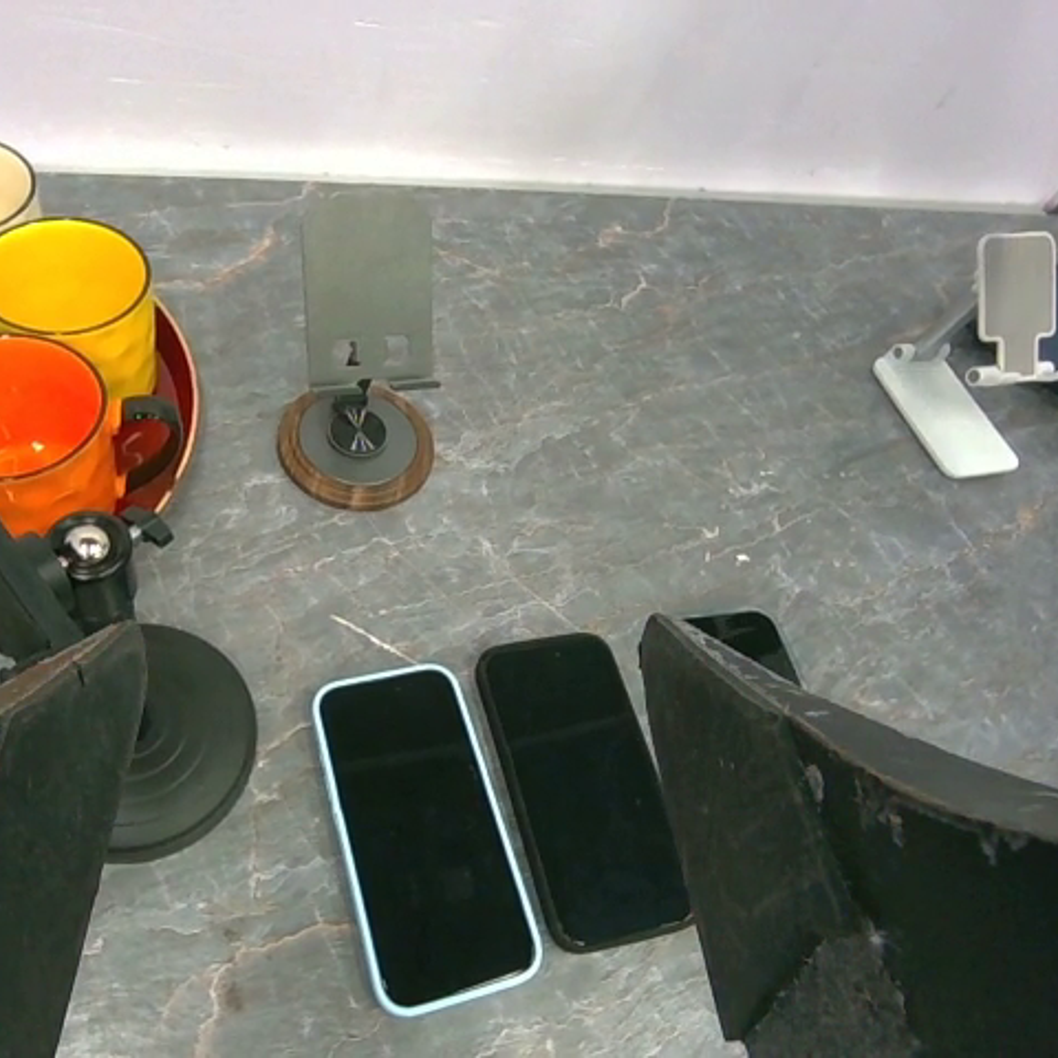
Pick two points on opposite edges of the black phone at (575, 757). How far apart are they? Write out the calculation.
Physical size ≈ 14.7 cm
Edge pixels: (541, 640), (628, 939)
Size in the image = √((628 - 541)² + (939 - 640)²) = 311 px
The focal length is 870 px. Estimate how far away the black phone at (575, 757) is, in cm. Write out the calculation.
Distance from the camera = focal length × physical size / size in the image = 870 × 14.7 / 311 = 41.1 cm
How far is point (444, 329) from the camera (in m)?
0.590
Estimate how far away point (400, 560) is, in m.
0.485
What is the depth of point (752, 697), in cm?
10.3
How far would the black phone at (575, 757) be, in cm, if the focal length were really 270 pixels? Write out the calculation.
Distance from the camera = focal length × physical size / size in the image = 270 × 14.7 / 311 = 12.8 cm
